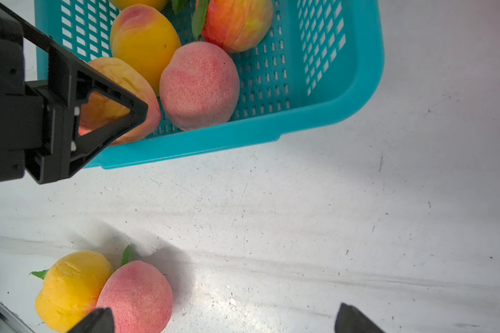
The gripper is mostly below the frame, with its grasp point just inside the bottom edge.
Q: How far is the fingertip position from the yellow peach near [144, 36] (metres)?
A: 0.235 metres
Q: Give the end-effector-frame move to the teal perforated plastic basket near [310, 73], all three parts. In metres, please.
A: right by 0.081 metres, then up by 0.080 metres, then forward by 0.182 metres
